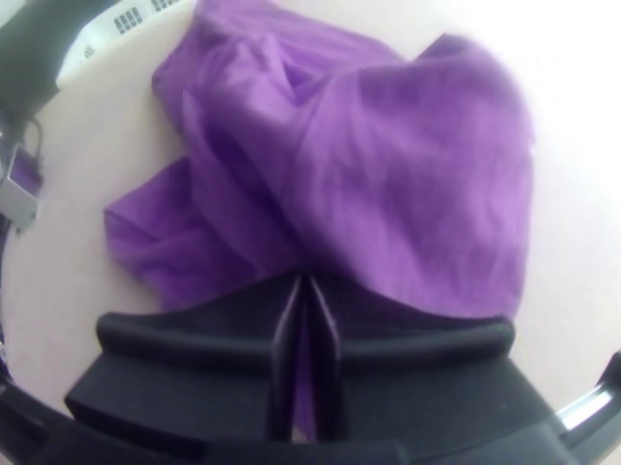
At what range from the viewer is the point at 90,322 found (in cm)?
17.3

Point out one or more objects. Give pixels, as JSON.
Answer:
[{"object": "t-shirt", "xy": [410, 172]}]

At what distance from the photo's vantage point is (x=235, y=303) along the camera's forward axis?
6.5 cm

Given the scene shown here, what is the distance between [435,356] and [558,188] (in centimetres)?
20.0

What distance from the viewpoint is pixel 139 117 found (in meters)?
0.25

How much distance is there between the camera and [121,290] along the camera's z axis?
17.9 cm

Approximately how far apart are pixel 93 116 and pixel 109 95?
0.04 m

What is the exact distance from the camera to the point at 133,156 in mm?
229

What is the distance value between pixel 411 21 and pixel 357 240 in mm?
297

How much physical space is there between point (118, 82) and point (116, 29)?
542mm

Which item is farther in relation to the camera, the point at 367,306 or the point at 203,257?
the point at 203,257

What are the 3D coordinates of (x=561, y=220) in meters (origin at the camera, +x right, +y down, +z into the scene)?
(0.168, -0.001, 0.145)

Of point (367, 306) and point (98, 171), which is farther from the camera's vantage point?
point (98, 171)

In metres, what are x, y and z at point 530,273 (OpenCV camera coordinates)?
(0.129, 0.028, 0.138)

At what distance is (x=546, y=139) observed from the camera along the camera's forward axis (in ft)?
0.56

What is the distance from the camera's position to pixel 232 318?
53 millimetres

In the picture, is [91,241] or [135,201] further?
[91,241]

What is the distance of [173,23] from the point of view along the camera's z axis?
341 mm
